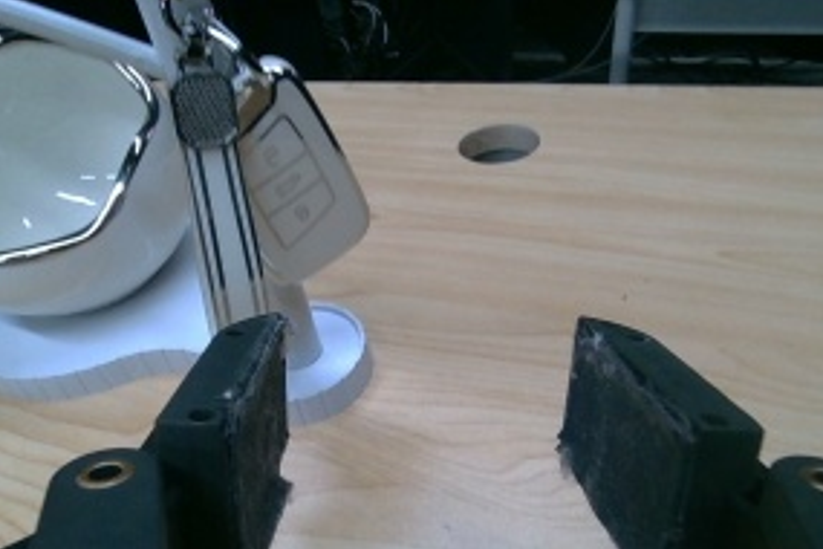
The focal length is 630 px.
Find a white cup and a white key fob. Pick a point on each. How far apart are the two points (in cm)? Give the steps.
White cup: pixel (36, 195), depth ≈ 33.3 cm
White key fob: pixel (307, 200), depth ≈ 19.6 cm
Difference across the image ≈ 16.4 cm
Depth difference = 33.3 − 19.6 = 13.7 cm
Straight-line distance = √(difference across the image² + depth difference²) = √(16.4² + 13.7²) = 21.4 cm
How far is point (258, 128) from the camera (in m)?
0.18
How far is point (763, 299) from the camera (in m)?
0.26
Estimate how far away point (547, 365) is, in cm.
25.4
